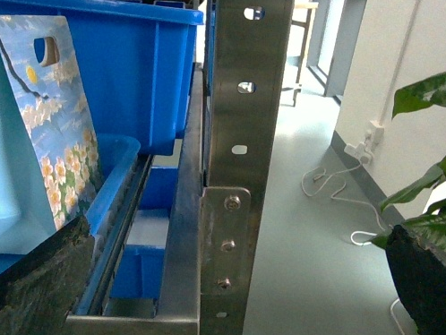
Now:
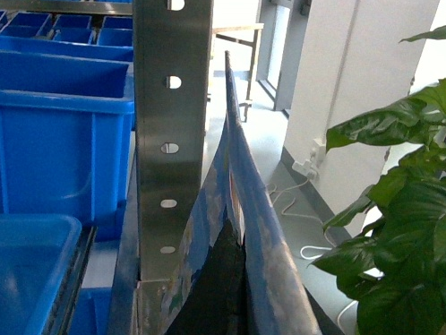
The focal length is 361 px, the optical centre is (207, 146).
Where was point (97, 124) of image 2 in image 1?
[160, 36]
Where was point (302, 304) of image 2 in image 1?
on the gripper
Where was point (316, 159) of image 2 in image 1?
[371, 142]
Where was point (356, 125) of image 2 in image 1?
[431, 86]
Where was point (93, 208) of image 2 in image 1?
[151, 132]
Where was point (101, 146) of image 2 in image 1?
[163, 63]
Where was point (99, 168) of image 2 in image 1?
[160, 88]
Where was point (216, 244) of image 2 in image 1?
on the gripper
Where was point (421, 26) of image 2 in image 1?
out of view
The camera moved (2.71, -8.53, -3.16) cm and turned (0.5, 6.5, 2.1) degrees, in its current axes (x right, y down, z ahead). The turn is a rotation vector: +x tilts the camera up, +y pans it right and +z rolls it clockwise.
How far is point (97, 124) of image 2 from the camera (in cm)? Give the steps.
In image 1: (160, 36)
Lens distortion: small
Without the rotation = (160, 36) rotated by (-0.5, -6.5, -2.1) degrees = (114, 40)
Disparity in y = 40 - 124 = -84 px
Pixels from centre = 40 - 146 = -106 px
Depth = (focal length * move down - pixels from centre * move ahead) / disparity = (361 * (-8.53) - (-106) * (-3.16)) / (-84) = (-3079.33 - 334.96) / (-84) = -3414.29 / (-84) = 40.6 cm
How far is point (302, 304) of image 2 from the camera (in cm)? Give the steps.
In image 1: it moves with the camera, so can't triangulate
Estimated depth ~ 6.2 cm
